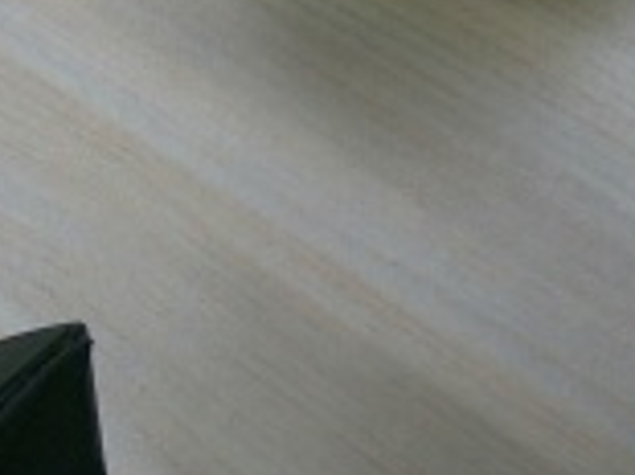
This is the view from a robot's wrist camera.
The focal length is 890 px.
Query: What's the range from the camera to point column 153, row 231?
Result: 14.1 cm.
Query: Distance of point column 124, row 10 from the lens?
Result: 15.0 cm.
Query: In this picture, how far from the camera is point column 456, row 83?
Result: 13.8 cm.
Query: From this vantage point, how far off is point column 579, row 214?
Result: 13.0 cm.
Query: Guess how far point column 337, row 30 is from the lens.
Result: 14.3 cm.
